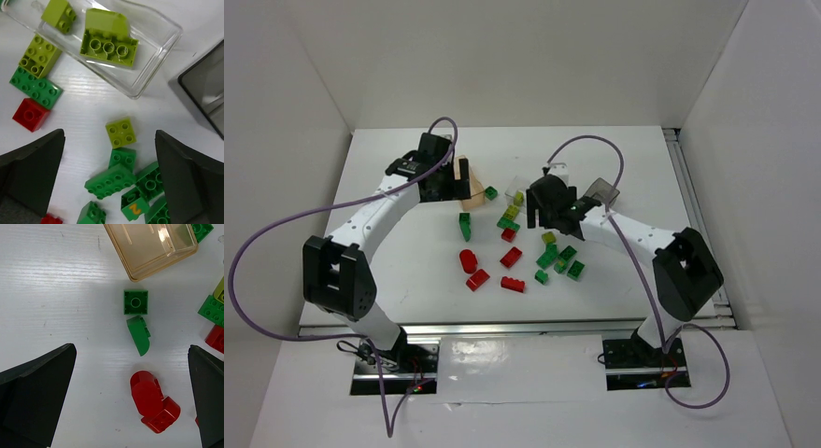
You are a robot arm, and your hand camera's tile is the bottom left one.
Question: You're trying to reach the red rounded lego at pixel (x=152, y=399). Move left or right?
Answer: right

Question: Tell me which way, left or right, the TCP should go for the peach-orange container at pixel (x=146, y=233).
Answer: right

